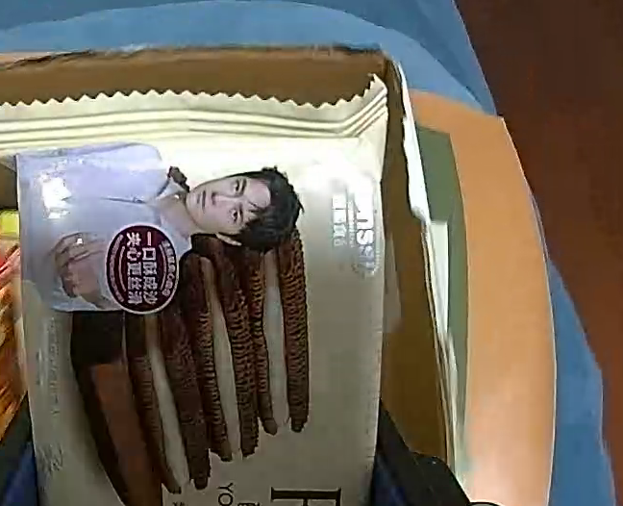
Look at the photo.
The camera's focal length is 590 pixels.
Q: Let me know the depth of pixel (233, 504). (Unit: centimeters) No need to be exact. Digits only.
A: 9
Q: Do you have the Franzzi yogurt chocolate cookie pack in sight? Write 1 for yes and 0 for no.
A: 1
